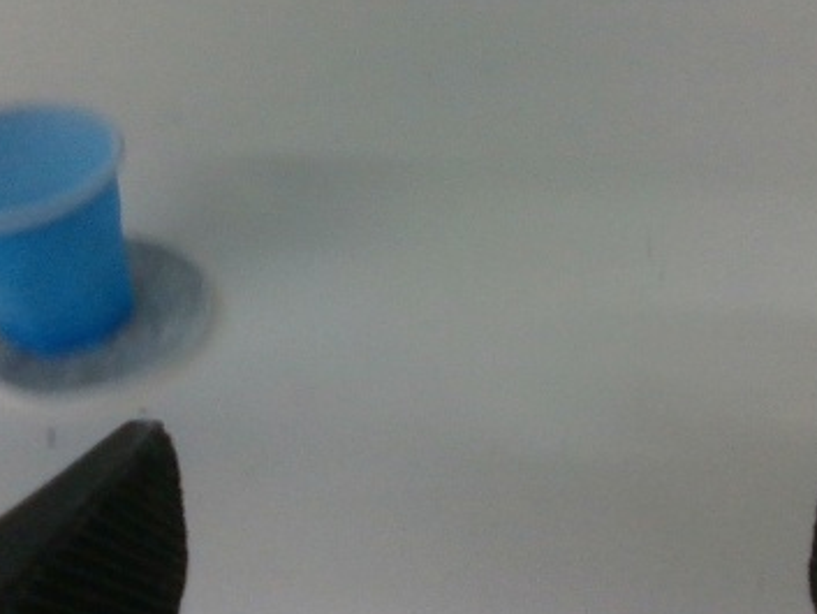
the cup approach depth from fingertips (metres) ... 0.211
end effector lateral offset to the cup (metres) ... 0.138 left
